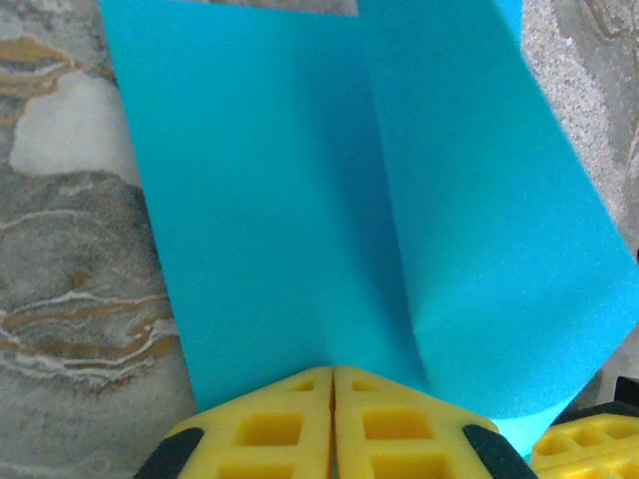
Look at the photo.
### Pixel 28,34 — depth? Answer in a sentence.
That's 5.9 cm.

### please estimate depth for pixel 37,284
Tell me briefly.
About 6.3 cm.

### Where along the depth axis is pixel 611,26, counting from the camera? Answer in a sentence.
Its depth is about 14.1 cm.

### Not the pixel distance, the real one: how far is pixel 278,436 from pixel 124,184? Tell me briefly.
Around 5.3 cm.

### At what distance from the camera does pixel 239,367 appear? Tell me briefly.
Depth: 8.0 cm.

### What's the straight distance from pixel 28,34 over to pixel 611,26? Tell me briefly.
17.7 cm

